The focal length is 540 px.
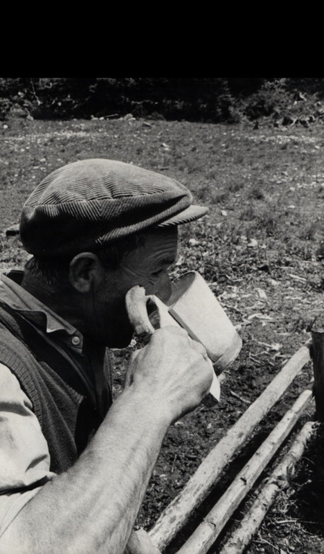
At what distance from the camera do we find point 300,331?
16.7 feet

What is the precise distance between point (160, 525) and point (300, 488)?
1215mm

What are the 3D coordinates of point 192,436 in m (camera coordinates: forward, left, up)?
(3.80, -0.21, -1.12)

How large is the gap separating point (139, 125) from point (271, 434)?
588 inches

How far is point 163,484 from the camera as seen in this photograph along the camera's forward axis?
3.40m

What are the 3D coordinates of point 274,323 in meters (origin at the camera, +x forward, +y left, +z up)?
(5.25, -1.09, -0.45)

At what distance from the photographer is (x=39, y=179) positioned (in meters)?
10.7

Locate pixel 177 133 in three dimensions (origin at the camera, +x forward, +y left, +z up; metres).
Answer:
(15.97, -0.46, 4.24)

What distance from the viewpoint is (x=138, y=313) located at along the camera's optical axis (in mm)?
1507

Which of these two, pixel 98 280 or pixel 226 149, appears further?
pixel 226 149

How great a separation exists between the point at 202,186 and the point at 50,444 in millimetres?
8976

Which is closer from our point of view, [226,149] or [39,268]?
[39,268]

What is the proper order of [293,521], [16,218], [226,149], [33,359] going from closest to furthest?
1. [33,359]
2. [293,521]
3. [16,218]
4. [226,149]

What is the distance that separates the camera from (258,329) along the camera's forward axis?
5148 millimetres

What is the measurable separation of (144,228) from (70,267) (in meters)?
0.24

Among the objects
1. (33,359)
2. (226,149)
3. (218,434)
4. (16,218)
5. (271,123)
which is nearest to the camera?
(33,359)

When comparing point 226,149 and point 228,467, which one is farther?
point 226,149

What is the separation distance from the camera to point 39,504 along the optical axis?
3.50 feet

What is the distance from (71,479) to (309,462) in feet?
9.24

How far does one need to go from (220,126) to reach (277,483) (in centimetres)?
1598

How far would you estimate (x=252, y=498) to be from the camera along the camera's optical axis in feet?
10.7

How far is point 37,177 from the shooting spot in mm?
10922

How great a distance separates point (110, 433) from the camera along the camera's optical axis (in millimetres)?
1206
